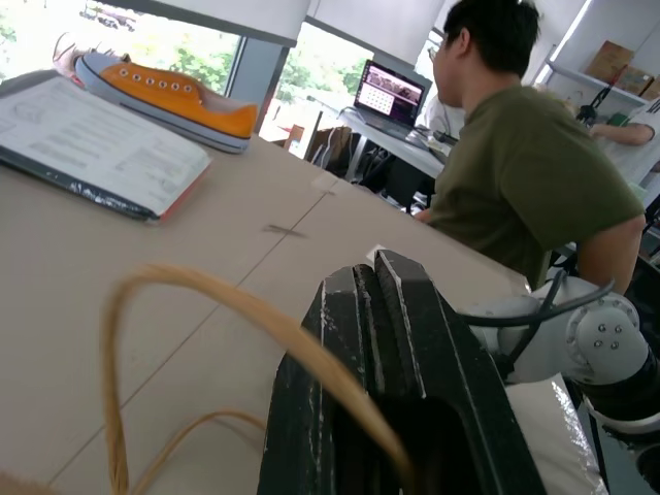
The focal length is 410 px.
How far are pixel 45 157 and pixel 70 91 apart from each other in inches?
5.71

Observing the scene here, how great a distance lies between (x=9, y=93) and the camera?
44.0 cm

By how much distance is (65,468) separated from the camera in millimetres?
208

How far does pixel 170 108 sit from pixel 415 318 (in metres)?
0.624

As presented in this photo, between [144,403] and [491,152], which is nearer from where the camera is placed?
[144,403]

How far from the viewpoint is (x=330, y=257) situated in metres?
0.503

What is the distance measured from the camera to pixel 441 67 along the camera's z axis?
89.3 centimetres

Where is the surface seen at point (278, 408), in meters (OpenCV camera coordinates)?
(-0.008, 0.024, 0.060)

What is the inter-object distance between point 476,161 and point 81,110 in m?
0.675

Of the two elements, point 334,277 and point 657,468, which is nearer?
point 334,277

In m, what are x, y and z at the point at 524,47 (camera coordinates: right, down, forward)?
(0.400, -0.409, 0.826)

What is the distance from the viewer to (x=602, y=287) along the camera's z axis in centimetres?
29.0

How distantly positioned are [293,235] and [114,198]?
0.668 ft

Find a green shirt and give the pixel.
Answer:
(526, 166)

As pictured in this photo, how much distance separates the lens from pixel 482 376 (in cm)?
6.1

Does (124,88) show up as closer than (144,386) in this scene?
No

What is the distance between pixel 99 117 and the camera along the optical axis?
0.478m

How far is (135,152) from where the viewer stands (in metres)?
0.460
